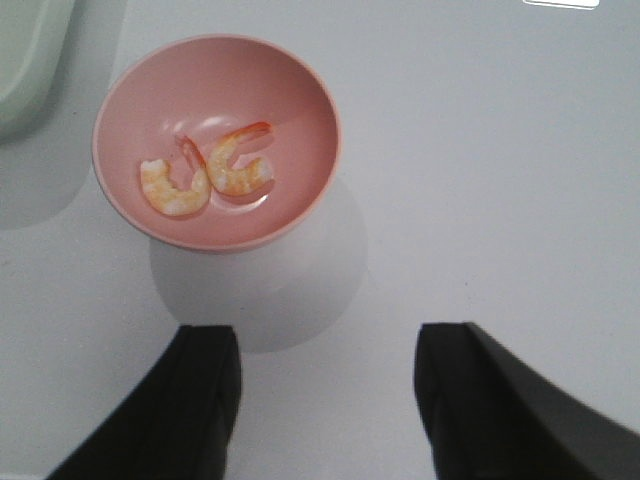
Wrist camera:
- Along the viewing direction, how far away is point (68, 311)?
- 29.5 cm.
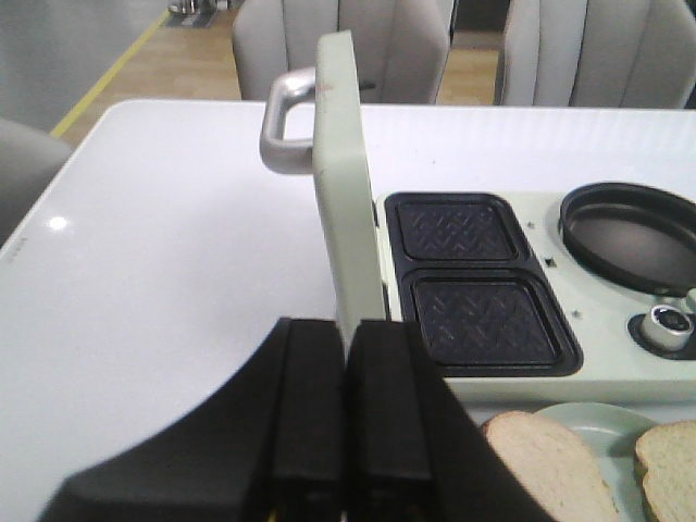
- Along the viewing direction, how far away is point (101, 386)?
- 45.8 cm.
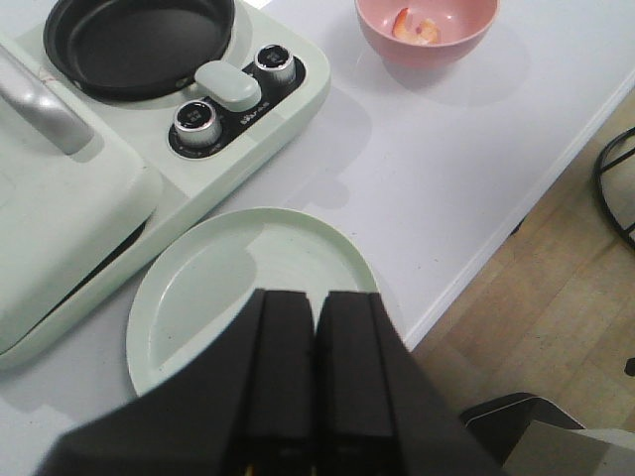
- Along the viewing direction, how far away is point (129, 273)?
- 35.6 cm.
